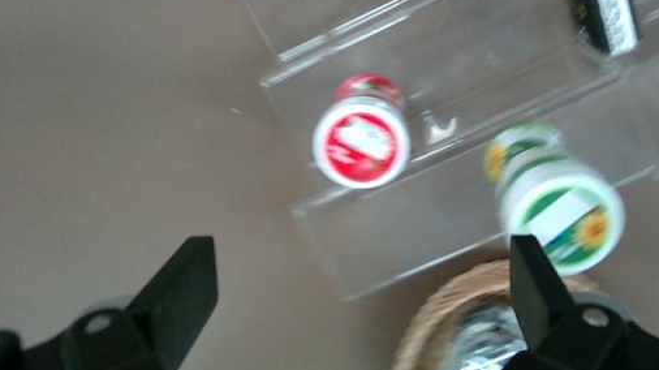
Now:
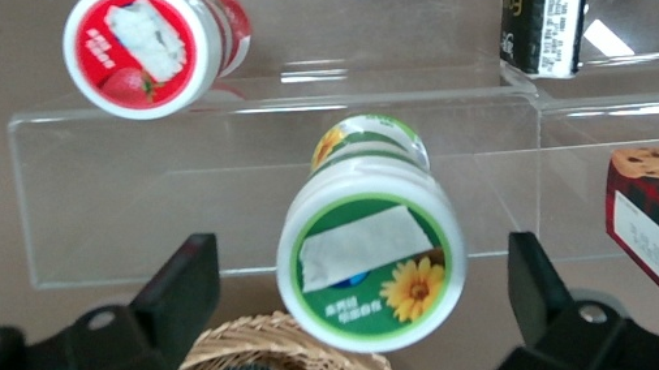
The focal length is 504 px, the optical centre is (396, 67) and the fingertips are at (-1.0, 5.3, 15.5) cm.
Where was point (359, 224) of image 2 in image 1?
[550, 208]
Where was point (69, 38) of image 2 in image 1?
[320, 155]
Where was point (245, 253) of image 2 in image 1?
[465, 238]
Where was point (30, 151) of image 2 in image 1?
[317, 224]
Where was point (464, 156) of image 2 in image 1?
[586, 126]
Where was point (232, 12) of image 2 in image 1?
[388, 87]
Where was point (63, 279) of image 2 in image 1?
[359, 291]
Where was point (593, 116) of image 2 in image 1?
out of view
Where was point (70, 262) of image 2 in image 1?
[360, 280]
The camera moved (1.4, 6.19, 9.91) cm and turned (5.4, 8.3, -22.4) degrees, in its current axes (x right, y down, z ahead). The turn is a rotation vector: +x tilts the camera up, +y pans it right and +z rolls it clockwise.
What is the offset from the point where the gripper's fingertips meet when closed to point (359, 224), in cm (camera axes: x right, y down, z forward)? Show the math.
Match in image 1: (550, 208)
Lens distortion: small
Corrected for the turn = (550, 208) rotated by (-5.4, -8.3, 22.4) degrees = (404, 291)
Shift in y = 291 - 224 = 67 px
Pixels from centre = 291 - 67 = 224 px
Depth = (focal length * move down - pixels from centre * move ahead) / shift = (504 * 6.19 - 224 * 9.91) / 67 = (3119.76 - 2219.84) / 67 = 899.92 / 67 = 13.4 cm
Right of the camera = (x - centre x) * depth / focal length = (359 - 396) * 13.4 / 504 = -1.0 cm
Down from the camera = (y - centre y) * depth / focal length = (224 - 67) * 13.4 / 504 = 4.2 cm
From the fingertips = (right, down, depth) - fingertips = (-1.0, 4.2, 13.4) - (-1.0, 5.3, 15.5) = (0.0, -1.1, -2.1) cm
Between the fingers? maybe
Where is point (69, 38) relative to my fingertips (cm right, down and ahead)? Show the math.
Match in image 1: (320, 155)
Lens distortion: small
Corrected for the turn = (320, 155) rotated by (-5.4, -8.3, 22.4) degrees = (203, 155)
Shift in x = 203 - 69 = 134 px
Pixels from centre = 203 - 396 = -193 px
Depth = (focal length * move right - pixels from centre * move ahead) / shift = (504 * 1.4 - (-193) * 9.91) / 134 = (705.6 - (-1912.63)) / 134 = 2618.23 / 134 = 19.5 cm
Right of the camera ≈ -12.8 cm
Down from the camera ≈ -1.1 cm
From the fingertips = (right, down, depth) - fingertips = (-12.8, -1.1, 19.5) - (-1.0, 5.3, 15.5) = (-11.8, -6.4, 4.0) cm
Between the fingers? no
